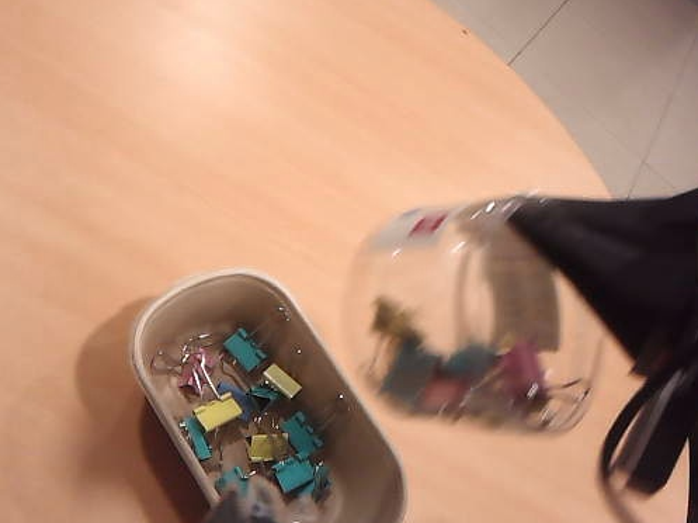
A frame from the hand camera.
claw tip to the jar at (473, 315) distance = 19.8 centimeters
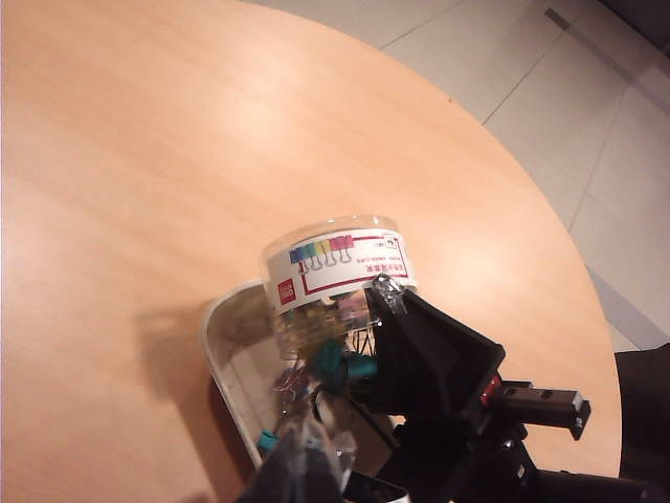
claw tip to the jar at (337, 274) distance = 18.4 centimeters
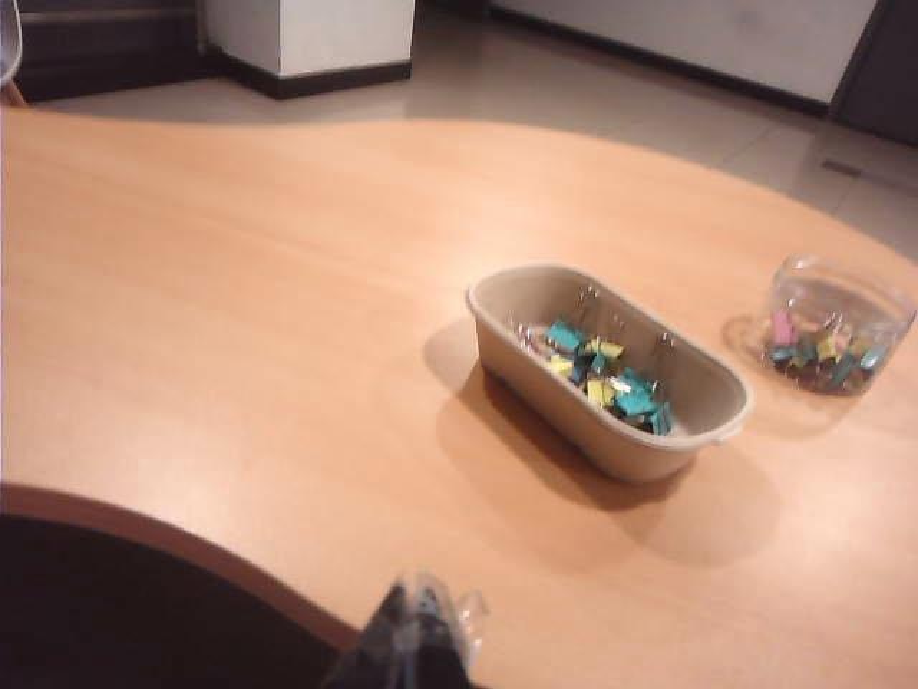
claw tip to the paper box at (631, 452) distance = 27.2 centimeters
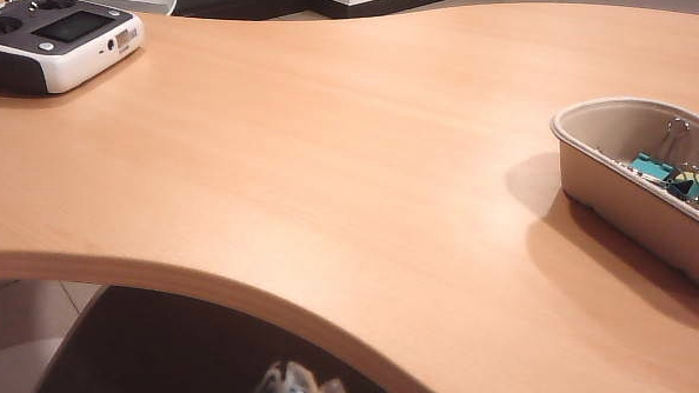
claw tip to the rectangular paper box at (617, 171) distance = 28.9 centimeters
